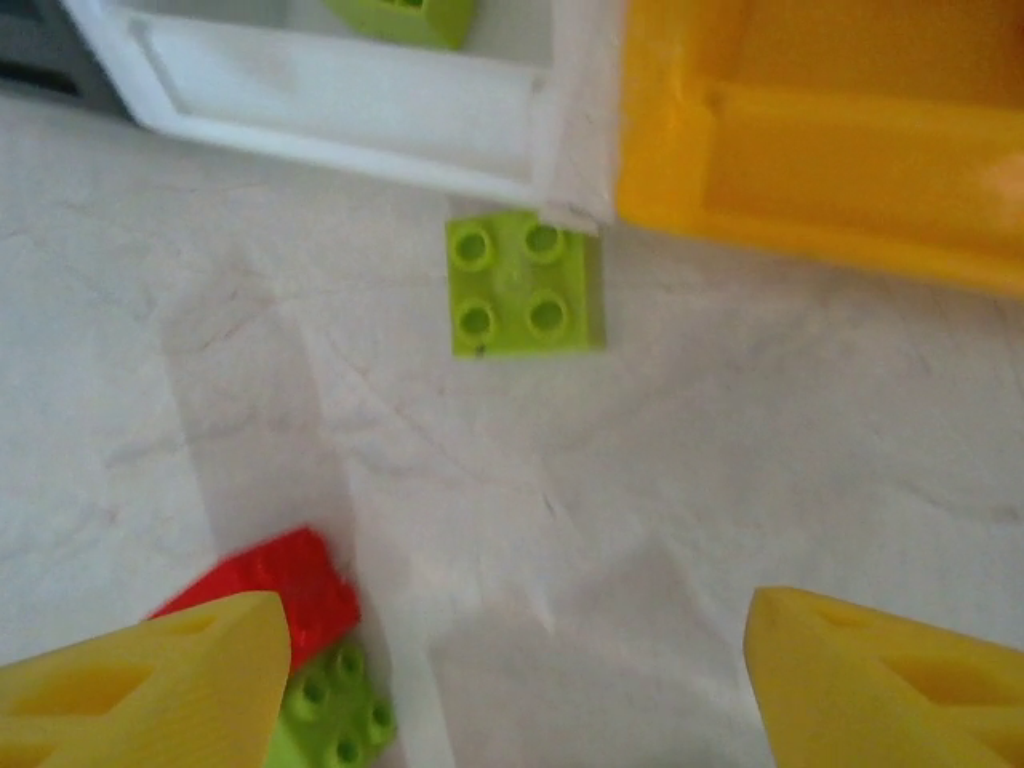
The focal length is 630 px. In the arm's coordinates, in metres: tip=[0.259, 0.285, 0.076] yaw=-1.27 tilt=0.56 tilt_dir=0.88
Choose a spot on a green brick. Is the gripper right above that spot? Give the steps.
Green brick: at (340, 708)
Where the gripper would land: (597, 529)
Offset right in the picture ~ -0.064 m
Offset up in the picture ~ -0.046 m
Picture right, in the arm's axes = (cos(yaw), sin(yaw)) = (cos(-1.27), sin(-1.27)) = (0.296, -0.955)
Picture up, in the arm's axes = (-sin(yaw), cos(yaw)) = (0.955, 0.296)
Move = offset right * picture right + offset up * picture up = -0.064 * (0.296, -0.955) + (-0.046) * (0.955, 0.296) = (-0.063, 0.048) m
Target = tip + move = (0.259, 0.285) + (-0.063, 0.048) = (0.196, 0.333) m
Distance to move = sqrt((-0.063)**2 + 0.048**2) = 0.079 m
Lined up (within 0.02 m)? 0.079 >= 0.02, so no
